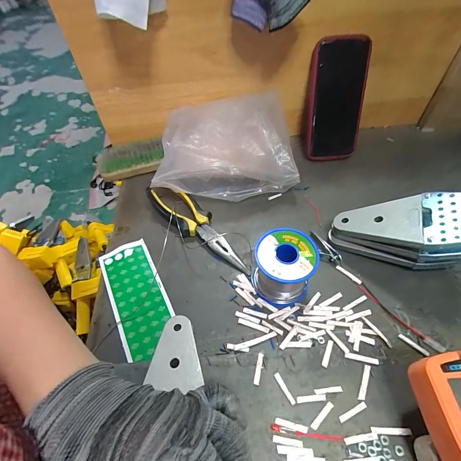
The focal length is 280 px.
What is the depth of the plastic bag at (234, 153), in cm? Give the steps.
Edge pixels: (151, 179), (299, 179)
True size across the view ≈ 23.0 cm
Size in pixels = 299 − 151 = 148 px
Distance from the camera = focal length × true size ÷ size in pixels = 280 × 23.0 ÷ 148 = 43.5 cm
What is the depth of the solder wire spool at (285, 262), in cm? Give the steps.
Edge pixels: (285, 227), (285, 306)
True size across the view ≈ 8.8 cm
Size in pixels = 306 − 227 = 79 px
Distance from the camera = focal length × true size ÷ size in pixels = 280 × 8.8 ÷ 79 = 31.2 cm
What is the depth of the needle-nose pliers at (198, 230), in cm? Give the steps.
Edge pixels: (146, 188), (250, 274)
True size across the view ≈ 18.2 cm
Size in pixels = √((250 − 146)² + (274 − 188)²) = 135 px
Distance from the camera = focal length × true size ÷ size in pixels = 280 × 18.2 ÷ 135 = 37.7 cm
